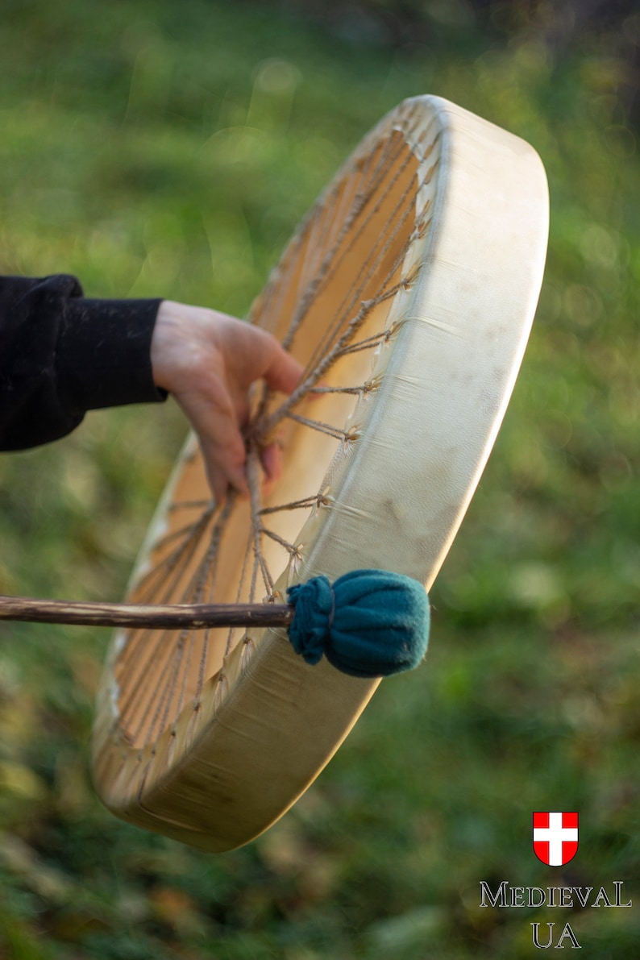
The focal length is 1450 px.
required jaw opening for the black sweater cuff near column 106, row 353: 8.2 cm.
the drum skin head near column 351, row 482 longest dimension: 49.0 cm.
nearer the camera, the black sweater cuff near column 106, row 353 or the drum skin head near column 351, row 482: The drum skin head.
